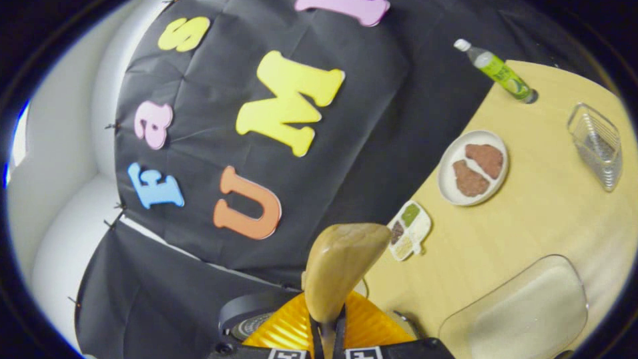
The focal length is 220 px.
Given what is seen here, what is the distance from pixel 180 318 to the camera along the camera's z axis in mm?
841

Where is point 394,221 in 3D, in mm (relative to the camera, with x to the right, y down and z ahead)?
(246, 151, 647)

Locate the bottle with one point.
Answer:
(496,70)

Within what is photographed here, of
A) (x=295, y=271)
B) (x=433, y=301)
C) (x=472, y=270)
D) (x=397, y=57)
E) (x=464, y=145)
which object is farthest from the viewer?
(x=295, y=271)

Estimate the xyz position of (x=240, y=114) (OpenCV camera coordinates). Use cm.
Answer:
(-28.0, -27.2, 70.3)

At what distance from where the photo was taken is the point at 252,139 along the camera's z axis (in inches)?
29.36

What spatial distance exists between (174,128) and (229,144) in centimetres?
28.3

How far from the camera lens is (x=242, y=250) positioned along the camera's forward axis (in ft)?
2.88

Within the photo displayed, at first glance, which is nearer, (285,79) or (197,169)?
(285,79)

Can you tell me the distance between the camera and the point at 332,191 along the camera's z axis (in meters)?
0.79

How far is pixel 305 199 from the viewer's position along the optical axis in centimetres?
82.7

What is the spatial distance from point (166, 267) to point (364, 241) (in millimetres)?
1227

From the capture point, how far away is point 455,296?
302 mm

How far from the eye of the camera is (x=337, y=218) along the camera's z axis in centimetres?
83.6

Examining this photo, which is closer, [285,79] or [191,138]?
[285,79]

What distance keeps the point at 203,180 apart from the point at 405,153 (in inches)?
31.35

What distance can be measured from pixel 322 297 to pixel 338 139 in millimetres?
662

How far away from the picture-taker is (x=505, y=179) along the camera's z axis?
32.2 cm
